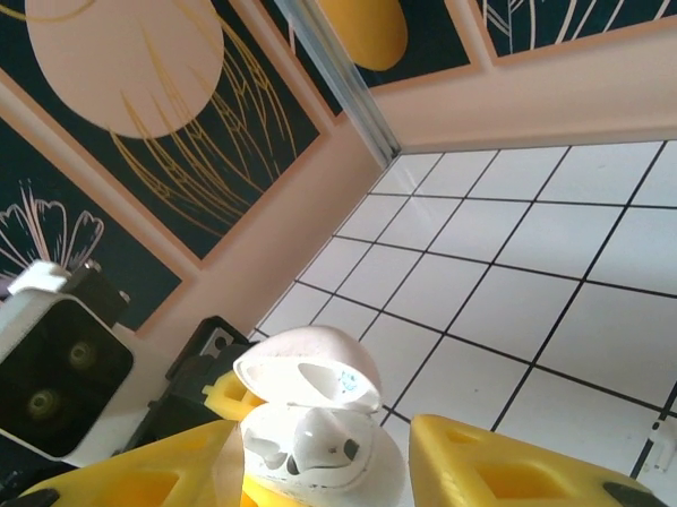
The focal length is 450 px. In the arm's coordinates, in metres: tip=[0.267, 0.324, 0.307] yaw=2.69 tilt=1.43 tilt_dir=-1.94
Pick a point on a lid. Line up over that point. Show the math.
Lid: pixel (313, 367)
Where the gripper would land: (376, 489)
Gap right in the picture ≈ -0.002 m
Gap up in the picture ≈ 0.023 m
Picture right, in the arm's axes = (cos(yaw), sin(yaw)) = (cos(2.69), sin(2.69)) = (-0.900, 0.436)
Picture up, in the arm's axes = (-sin(yaw), cos(yaw)) = (-0.436, -0.900)
Move = gap right * picture right + gap up * picture up = -0.002 * (-0.900, 0.436) + 0.023 * (-0.436, -0.900) = (-0.008, -0.022) m
New position = tip + move = (0.267, 0.324) + (-0.008, -0.022) = (0.259, 0.302) m
Distance to move = sqrt((-0.008)^2 + (-0.022)^2) = 0.023 m
Lined up to begin with (within 0.02 m)? 0.023 >= 0.02, so no
